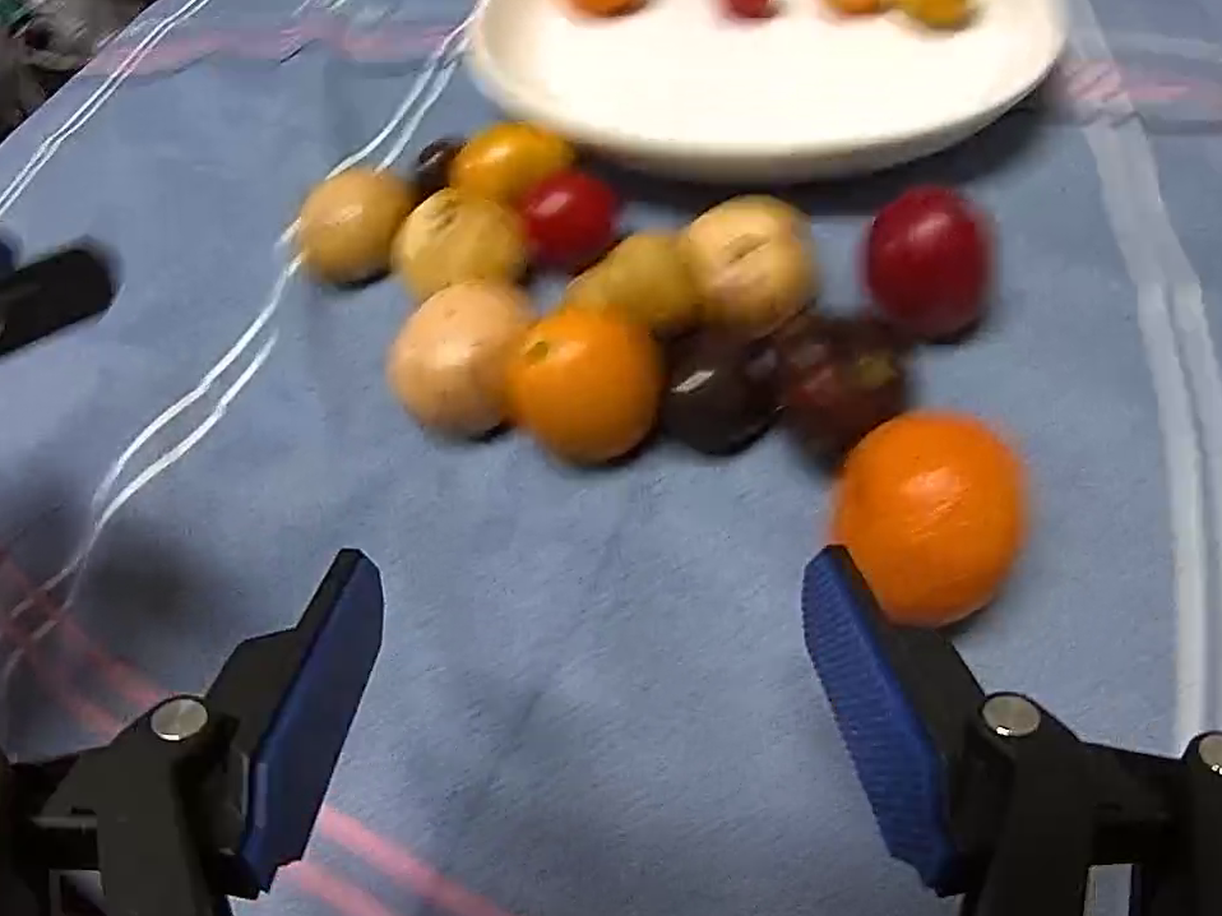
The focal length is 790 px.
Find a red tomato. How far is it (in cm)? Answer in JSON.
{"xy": [568, 216], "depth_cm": 23.9}
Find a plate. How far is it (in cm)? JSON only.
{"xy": [688, 89], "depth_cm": 30.5}
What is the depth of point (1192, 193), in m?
0.218
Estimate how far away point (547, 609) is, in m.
0.179
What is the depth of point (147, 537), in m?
0.208
